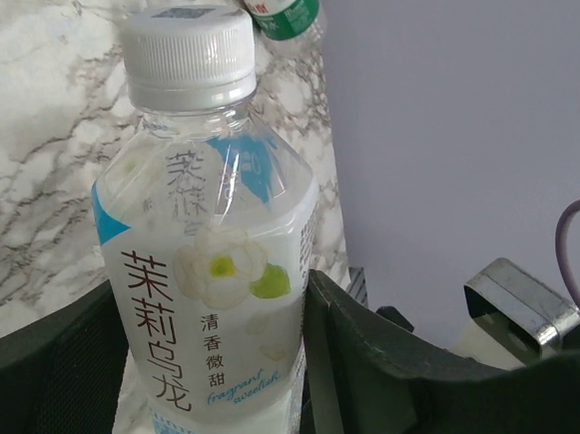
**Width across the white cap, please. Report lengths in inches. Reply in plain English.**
Best guess: 1 inch.

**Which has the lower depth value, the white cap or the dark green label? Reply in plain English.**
The white cap sits closer.

